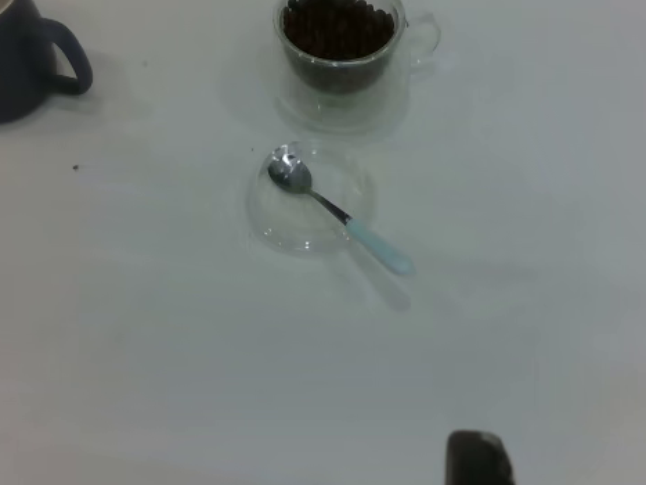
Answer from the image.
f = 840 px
<question>Compared with the surface at (133, 452), is the surface at (137, 38) farther from the camera?</question>
<answer>Yes.</answer>
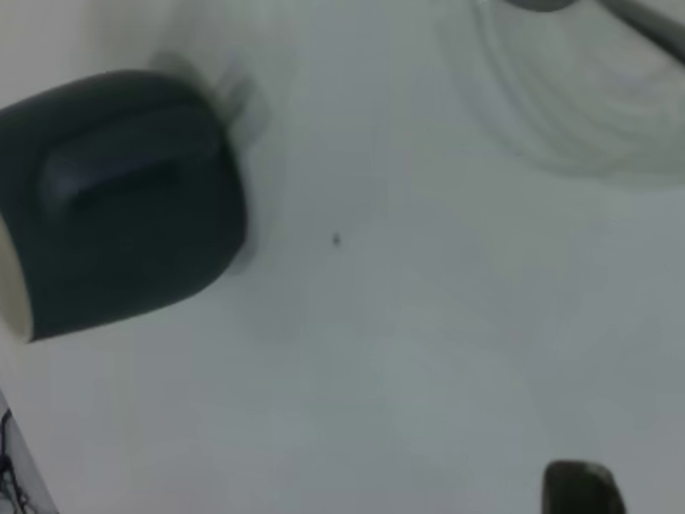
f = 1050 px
<question>Compared with the surface at (521, 339), is the surface at (85, 289) farther from the camera?</question>
<answer>Yes.</answer>
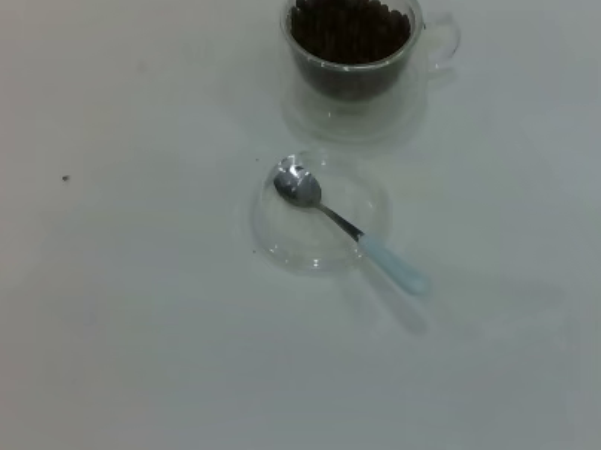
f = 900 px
<question>Compared with the surface at (82, 140), is the surface at (482, 443) farther from the camera?</question>
<answer>No.</answer>
